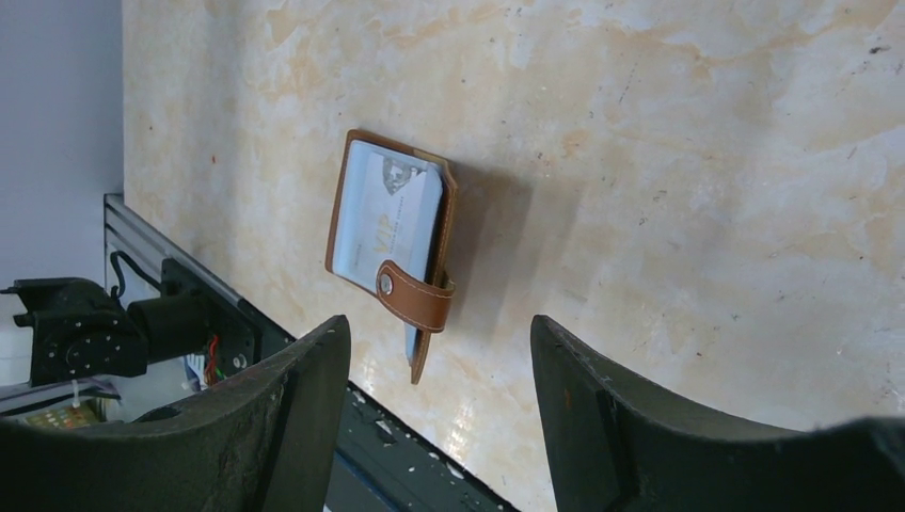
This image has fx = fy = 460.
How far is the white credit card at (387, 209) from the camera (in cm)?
30.5
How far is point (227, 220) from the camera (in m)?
0.440
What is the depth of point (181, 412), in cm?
7.3
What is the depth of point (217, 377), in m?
0.470
